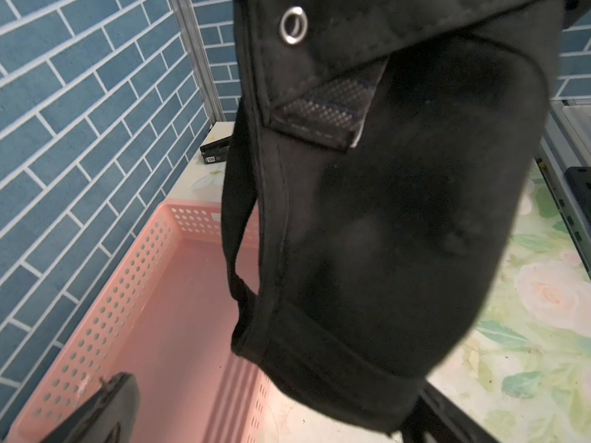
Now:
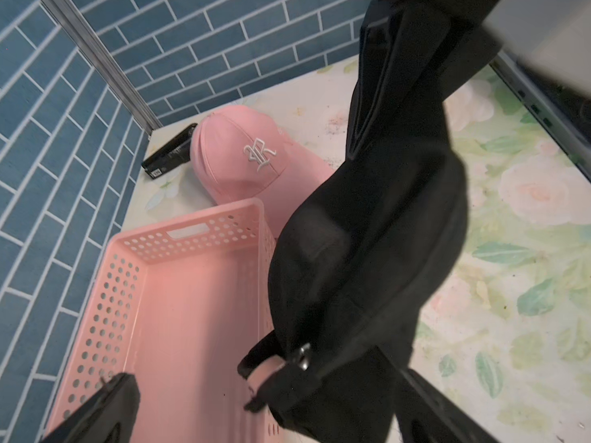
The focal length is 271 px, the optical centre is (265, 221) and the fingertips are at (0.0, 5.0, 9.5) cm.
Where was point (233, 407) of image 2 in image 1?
[226, 379]
